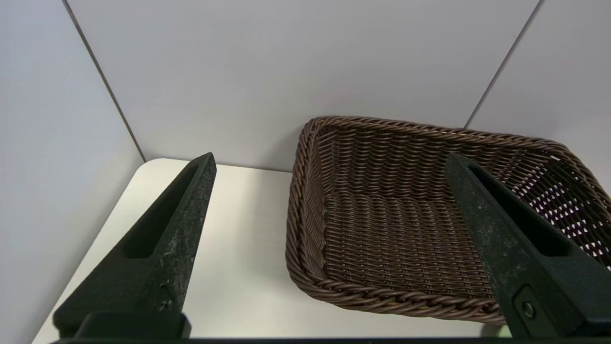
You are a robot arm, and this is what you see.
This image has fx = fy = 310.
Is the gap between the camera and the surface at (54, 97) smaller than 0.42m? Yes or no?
Yes.
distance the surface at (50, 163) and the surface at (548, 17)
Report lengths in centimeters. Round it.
45cm.
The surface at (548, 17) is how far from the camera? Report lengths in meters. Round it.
0.25m.
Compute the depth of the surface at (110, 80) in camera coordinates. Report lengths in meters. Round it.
0.34m.
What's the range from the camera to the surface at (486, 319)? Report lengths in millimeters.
220mm.
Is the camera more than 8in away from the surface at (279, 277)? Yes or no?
Yes.
